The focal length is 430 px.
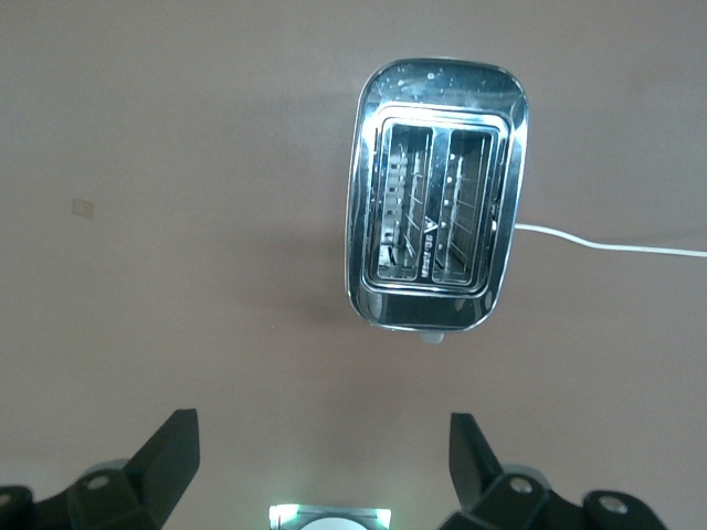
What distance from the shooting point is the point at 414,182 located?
0.448m

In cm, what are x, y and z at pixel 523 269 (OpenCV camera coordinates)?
(23.0, 0.4, 58.8)

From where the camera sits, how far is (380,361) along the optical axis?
623 millimetres

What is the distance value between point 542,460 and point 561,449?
0.110 ft

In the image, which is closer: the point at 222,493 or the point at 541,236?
the point at 541,236

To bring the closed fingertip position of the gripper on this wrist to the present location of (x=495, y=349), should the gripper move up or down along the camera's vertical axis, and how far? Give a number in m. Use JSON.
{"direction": "down", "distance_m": 0.060}

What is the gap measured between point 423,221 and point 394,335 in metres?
0.261

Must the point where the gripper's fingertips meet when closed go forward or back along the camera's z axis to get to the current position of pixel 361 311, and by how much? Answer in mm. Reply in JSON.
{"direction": "forward", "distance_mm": 250}

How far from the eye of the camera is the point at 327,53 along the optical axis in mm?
526

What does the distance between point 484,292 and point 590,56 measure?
34.8 cm

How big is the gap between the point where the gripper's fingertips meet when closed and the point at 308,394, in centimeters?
49.6

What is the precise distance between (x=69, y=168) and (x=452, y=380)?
60.6cm

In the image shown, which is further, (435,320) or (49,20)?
(49,20)

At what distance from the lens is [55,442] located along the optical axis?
2.182 feet

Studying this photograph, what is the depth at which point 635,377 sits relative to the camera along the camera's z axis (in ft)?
2.048

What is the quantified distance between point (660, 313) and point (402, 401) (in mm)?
388

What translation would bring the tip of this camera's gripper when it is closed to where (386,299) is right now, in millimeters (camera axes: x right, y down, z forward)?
(39, -28, 245)

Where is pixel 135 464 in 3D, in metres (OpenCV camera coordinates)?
(-0.060, 0.054, 0.115)

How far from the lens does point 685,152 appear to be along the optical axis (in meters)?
0.548

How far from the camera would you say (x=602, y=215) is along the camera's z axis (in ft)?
1.868

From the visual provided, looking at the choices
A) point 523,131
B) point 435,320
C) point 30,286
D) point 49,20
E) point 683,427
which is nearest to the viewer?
point 523,131

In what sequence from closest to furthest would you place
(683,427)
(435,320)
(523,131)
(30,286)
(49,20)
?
(523,131), (435,320), (49,20), (30,286), (683,427)

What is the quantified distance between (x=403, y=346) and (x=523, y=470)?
0.939 feet

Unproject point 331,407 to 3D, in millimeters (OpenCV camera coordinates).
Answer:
(-37, 213, 643)

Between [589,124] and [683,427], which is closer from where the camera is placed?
[589,124]

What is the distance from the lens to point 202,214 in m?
0.576

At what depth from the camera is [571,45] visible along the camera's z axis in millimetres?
520
